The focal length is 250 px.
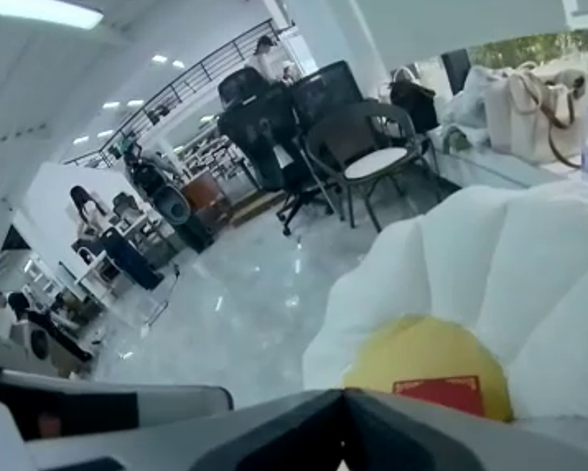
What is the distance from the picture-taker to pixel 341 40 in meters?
1.833

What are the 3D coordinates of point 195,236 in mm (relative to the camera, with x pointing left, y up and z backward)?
(1192, 3, -3012)

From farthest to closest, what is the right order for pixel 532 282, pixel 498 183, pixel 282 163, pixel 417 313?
pixel 282 163 > pixel 498 183 > pixel 417 313 > pixel 532 282

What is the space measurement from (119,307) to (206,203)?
7.061 feet

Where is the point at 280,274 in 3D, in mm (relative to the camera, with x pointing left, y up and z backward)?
(86, -241, -1564)

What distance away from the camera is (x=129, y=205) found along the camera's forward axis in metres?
4.185

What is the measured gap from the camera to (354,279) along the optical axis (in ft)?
2.349

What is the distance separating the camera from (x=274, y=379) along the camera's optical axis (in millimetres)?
927

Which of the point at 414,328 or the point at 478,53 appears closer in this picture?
the point at 414,328

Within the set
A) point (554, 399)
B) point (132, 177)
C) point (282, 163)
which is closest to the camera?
point (554, 399)

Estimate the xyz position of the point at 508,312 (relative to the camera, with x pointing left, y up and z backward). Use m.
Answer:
(-0.407, -0.142, -0.353)

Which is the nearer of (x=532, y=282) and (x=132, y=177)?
(x=532, y=282)

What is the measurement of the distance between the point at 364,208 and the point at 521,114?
117.1cm

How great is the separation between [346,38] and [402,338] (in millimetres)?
2224

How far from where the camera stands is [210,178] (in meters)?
3.183

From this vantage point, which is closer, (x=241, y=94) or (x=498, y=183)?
(x=498, y=183)

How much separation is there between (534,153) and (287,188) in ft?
4.909

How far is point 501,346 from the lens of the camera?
35.7 cm

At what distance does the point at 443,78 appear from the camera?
3.793 feet

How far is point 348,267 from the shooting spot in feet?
4.062

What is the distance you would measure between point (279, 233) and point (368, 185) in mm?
1139

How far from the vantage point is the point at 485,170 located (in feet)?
2.696

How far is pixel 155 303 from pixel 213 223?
48.16 inches
